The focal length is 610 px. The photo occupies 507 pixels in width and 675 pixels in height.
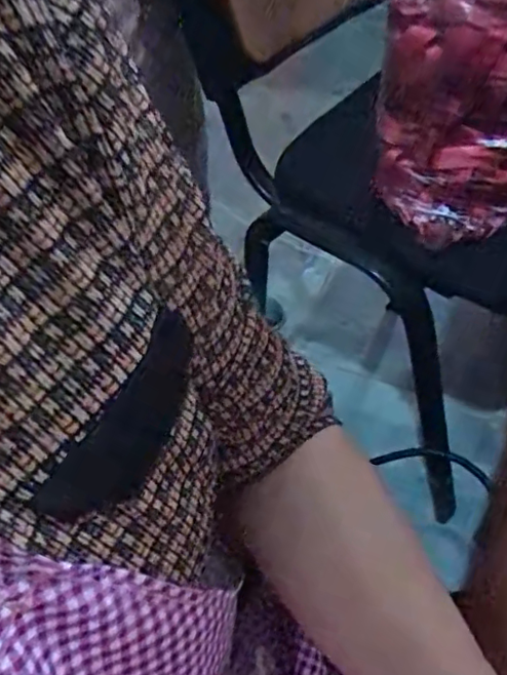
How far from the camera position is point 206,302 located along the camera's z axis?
0.24m

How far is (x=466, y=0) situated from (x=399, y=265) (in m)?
0.25

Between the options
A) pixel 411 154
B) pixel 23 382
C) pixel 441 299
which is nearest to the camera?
pixel 23 382

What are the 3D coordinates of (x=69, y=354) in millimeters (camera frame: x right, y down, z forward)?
(-54, 5, 190)

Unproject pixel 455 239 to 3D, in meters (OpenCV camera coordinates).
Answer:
(0.205, -0.099, 0.606)

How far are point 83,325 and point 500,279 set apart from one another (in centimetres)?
51.1

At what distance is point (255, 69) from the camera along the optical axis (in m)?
0.68

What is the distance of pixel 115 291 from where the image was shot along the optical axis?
0.20m

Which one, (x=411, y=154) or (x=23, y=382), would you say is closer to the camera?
(x=23, y=382)

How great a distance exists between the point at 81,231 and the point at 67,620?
119 mm

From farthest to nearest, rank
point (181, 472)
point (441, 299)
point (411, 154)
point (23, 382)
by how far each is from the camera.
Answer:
point (441, 299), point (411, 154), point (181, 472), point (23, 382)

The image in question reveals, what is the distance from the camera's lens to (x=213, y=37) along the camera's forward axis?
690 mm

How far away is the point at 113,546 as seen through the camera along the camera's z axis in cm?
21.3

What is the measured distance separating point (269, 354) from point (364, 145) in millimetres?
405

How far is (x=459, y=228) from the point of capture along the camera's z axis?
0.60m

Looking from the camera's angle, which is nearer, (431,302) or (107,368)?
(107,368)

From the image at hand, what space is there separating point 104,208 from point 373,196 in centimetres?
48.7

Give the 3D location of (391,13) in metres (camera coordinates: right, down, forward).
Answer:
(0.130, -0.299, 0.571)

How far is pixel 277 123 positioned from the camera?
4.123 ft

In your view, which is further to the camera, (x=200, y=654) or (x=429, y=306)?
(x=429, y=306)

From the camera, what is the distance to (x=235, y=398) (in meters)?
0.27

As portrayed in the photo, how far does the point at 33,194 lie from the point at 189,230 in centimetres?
6.9

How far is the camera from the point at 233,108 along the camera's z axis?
730 mm
